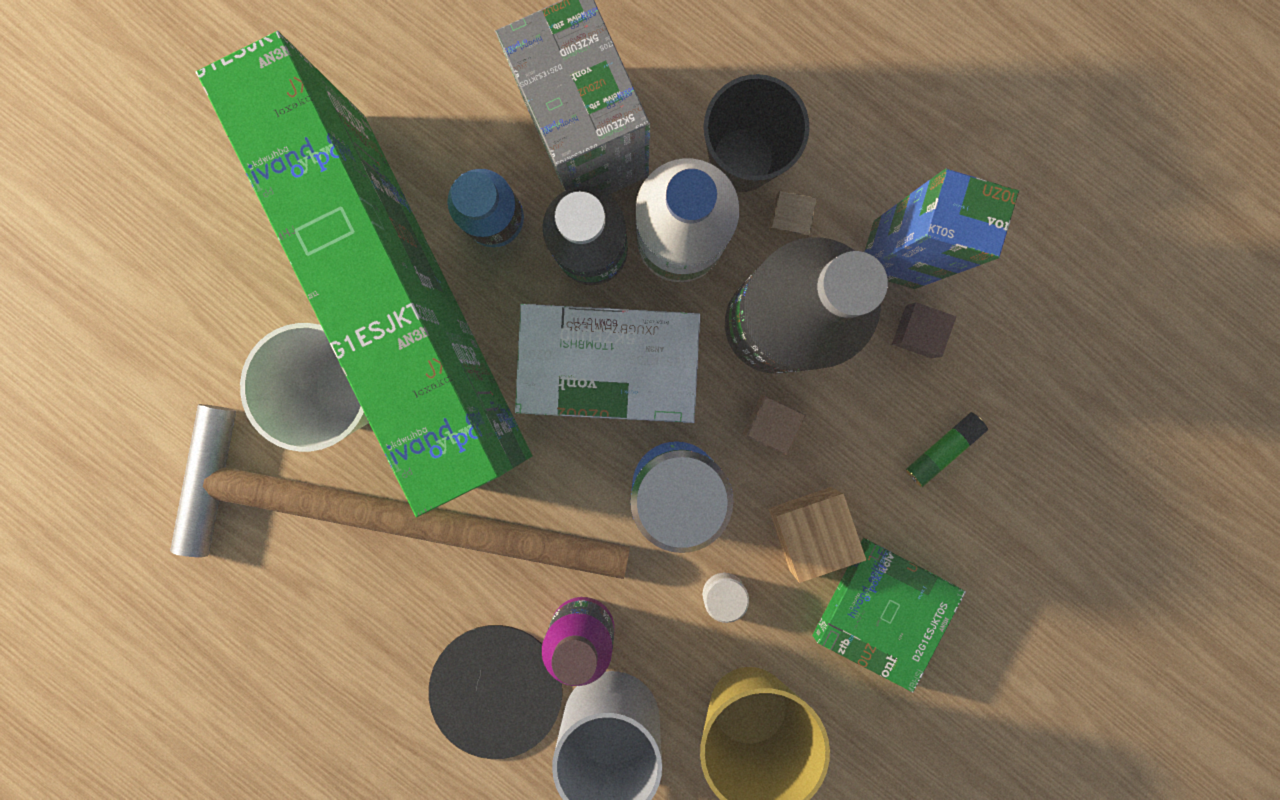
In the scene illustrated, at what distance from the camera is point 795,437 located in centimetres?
76.4

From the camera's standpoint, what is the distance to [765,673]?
2.532 ft

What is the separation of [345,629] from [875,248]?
483 mm

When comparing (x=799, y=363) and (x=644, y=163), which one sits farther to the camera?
(x=644, y=163)

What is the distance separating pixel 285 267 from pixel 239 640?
284mm

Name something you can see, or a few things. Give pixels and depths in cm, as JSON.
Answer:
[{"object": "battery", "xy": [946, 449], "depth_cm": 77.8}, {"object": "box", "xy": [607, 363], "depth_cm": 72.4}]

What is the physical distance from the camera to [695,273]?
29.33 inches

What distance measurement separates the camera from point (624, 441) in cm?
79.6

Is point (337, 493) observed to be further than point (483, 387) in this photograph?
Yes

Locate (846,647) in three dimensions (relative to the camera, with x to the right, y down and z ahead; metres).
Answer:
(0.151, 0.181, 0.771)

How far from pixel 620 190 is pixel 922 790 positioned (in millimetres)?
507

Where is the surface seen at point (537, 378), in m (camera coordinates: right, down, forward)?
(-0.070, -0.015, 0.725)

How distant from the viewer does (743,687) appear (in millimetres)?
712

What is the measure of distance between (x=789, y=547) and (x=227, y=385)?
0.435 meters

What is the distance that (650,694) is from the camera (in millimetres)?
789

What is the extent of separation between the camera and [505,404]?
30.88 inches

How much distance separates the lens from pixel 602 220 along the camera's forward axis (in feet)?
2.109

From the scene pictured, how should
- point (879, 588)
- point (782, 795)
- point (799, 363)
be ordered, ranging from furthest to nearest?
1. point (879, 588)
2. point (782, 795)
3. point (799, 363)
